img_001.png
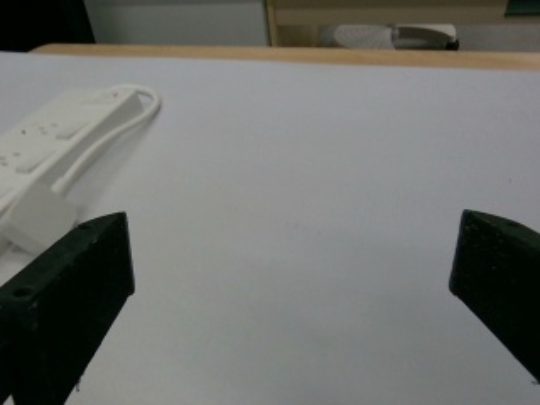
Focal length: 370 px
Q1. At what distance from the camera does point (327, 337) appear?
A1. 16.9 cm

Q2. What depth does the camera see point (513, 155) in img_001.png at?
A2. 25.1 cm

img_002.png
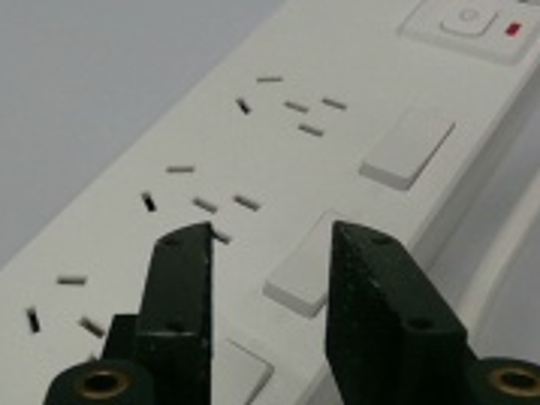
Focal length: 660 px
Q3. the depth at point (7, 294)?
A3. 15.9 cm

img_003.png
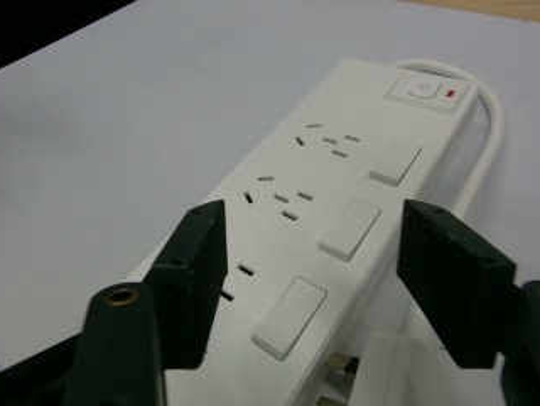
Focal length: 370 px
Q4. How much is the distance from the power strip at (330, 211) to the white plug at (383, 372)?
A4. 7.0 cm

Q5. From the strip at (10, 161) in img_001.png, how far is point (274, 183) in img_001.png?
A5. 20.4 cm

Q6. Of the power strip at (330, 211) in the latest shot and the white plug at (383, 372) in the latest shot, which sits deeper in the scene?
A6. the power strip

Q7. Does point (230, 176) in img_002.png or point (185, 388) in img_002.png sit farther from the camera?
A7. point (230, 176) in img_002.png

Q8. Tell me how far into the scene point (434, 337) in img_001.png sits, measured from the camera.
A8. 16.5 cm

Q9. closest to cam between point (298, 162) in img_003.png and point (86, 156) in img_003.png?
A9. point (298, 162) in img_003.png

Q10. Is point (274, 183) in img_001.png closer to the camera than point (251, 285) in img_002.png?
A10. no

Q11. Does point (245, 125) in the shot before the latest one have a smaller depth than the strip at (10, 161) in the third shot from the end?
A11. yes

